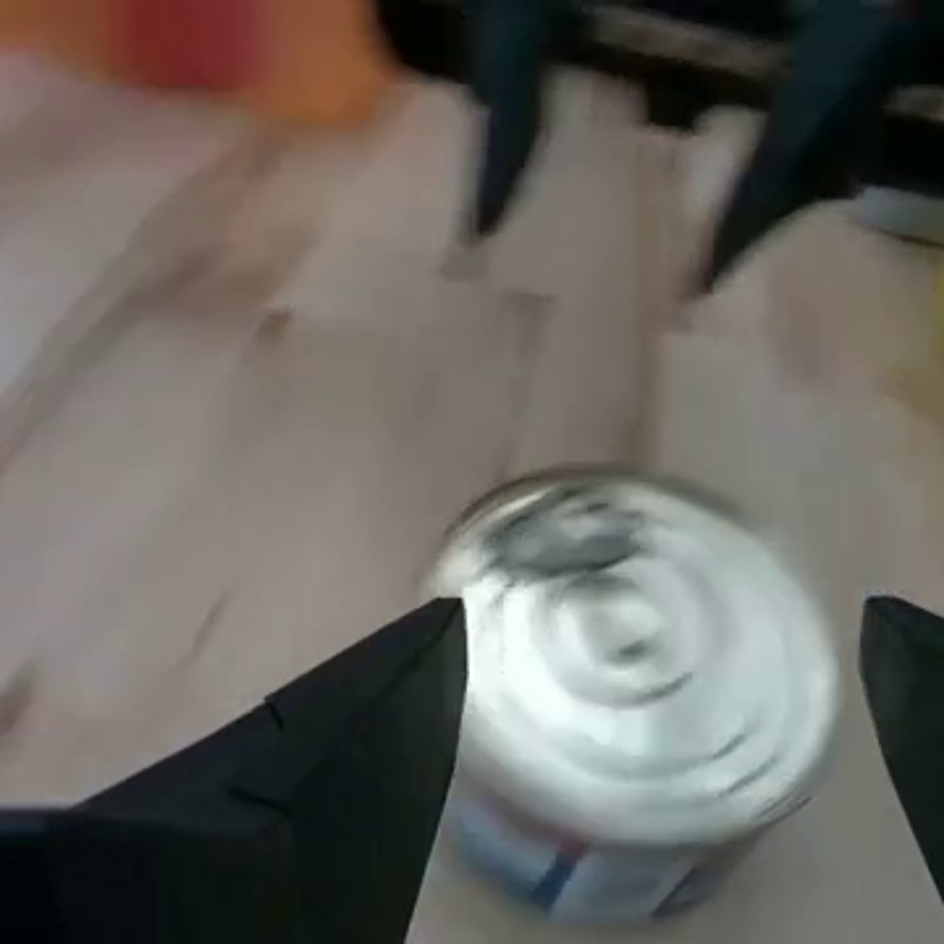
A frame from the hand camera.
Q: how far forward along the approach axis is the round metal tuna can @ (654, 664) relative to the finger tips
A) 5.6in
B) 1.6in
C) 3.0in
A: B
